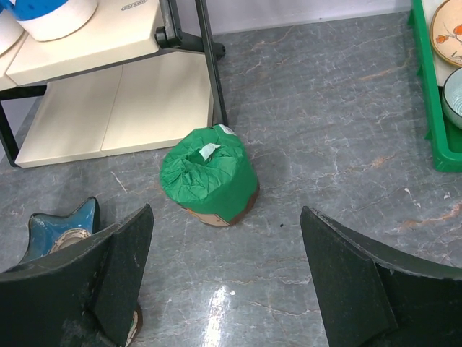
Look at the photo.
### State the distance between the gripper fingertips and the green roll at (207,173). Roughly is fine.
207 mm

